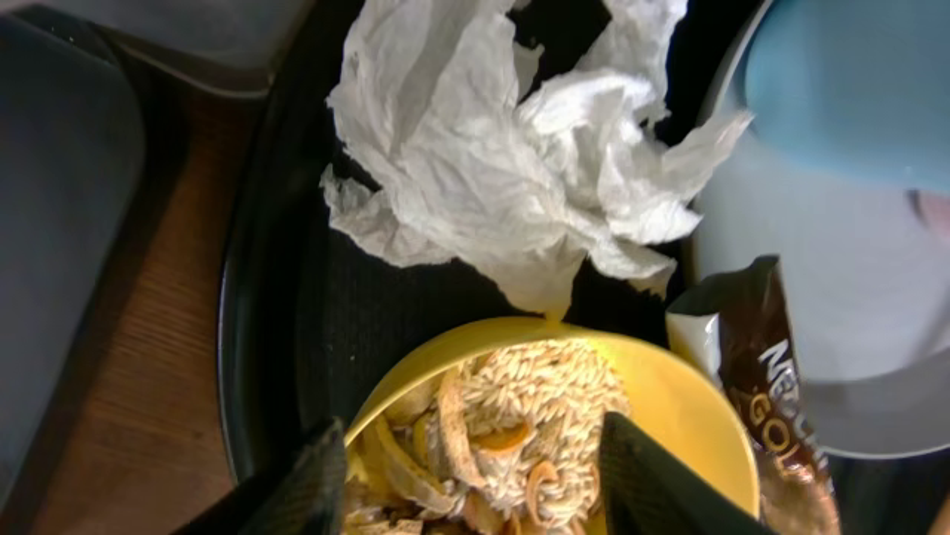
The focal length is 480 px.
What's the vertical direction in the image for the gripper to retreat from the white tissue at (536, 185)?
Down.
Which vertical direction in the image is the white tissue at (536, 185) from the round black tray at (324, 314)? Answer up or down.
Up.
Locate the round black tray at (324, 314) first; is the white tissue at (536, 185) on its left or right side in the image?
Right.
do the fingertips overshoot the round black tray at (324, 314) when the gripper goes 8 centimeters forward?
Yes.
